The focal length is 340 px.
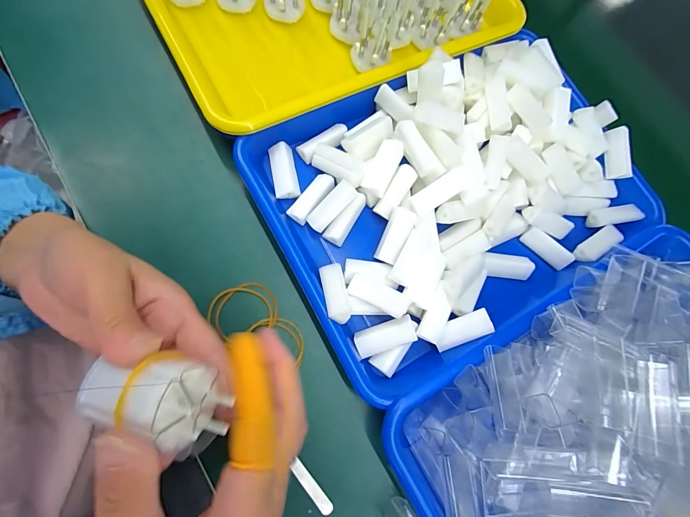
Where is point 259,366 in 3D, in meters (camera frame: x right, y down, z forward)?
(-0.043, 0.055, 0.169)

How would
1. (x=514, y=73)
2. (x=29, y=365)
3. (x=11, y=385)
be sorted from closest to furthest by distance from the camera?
1. (x=11, y=385)
2. (x=29, y=365)
3. (x=514, y=73)

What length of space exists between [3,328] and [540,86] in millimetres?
435

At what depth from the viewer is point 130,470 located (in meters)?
0.125

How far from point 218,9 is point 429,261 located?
307 millimetres

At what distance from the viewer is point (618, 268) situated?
0.894ft

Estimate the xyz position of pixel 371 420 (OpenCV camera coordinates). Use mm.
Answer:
(21, 126, 261)

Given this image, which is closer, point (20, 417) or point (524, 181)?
point (20, 417)

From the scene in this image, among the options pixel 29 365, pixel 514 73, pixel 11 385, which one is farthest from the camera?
pixel 514 73

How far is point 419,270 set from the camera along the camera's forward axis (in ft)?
0.860

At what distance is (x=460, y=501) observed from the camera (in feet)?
0.768

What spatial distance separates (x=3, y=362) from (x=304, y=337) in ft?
0.602

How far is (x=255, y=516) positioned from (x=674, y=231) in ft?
1.301

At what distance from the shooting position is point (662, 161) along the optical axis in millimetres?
1189

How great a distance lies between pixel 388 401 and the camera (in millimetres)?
236

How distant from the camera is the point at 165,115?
0.297 m

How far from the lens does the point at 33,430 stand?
0.216 metres

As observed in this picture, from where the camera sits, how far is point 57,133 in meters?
0.290

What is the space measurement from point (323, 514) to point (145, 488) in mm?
154

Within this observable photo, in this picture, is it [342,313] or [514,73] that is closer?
[342,313]

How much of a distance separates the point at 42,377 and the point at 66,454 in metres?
0.057

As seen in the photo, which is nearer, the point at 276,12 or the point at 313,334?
the point at 313,334

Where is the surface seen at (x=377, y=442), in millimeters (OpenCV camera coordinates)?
(24, 139, 254)
